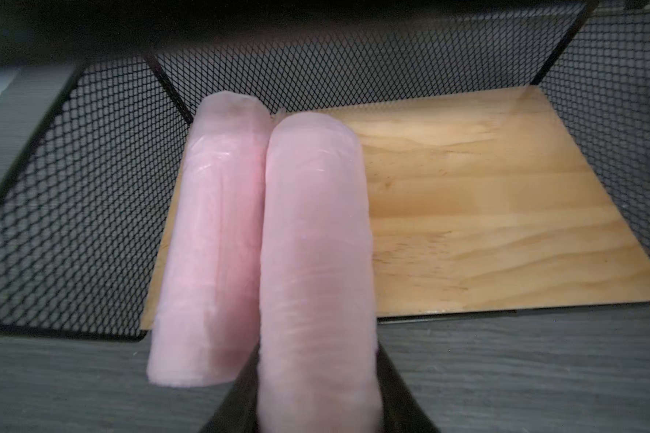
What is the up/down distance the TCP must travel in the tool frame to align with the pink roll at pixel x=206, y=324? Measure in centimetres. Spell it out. up one centimetre
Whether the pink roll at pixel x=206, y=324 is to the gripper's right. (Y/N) N
